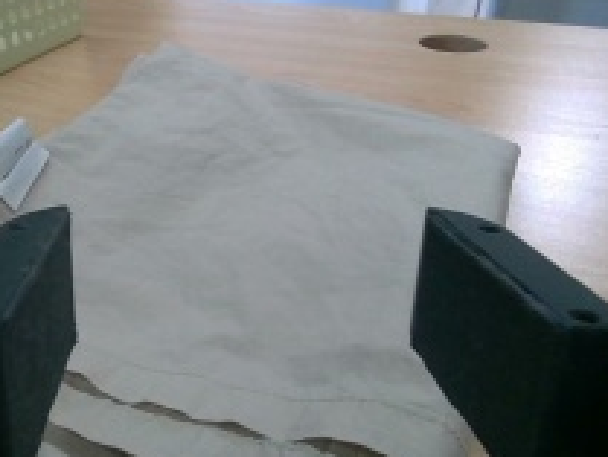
Depth of the spot at pixel 362,48 from the viewer? Give it in cm. Answer in a sentence.
Relative to the camera, the spot at pixel 362,48 sits at a depth of 49.2 centimeters.
Work out whether the spot at pixel 138,205 or the spot at pixel 56,429 is the more distant one. Answer in a sentence.
Of the spot at pixel 138,205 and the spot at pixel 56,429, the more distant from the viewpoint is the spot at pixel 138,205.
Could you estimate how far the spot at pixel 568,208 is from the camera? Give it in cm. Answer in a sentence.
The z-distance from the camera to the spot at pixel 568,208 is 29.9 centimeters.
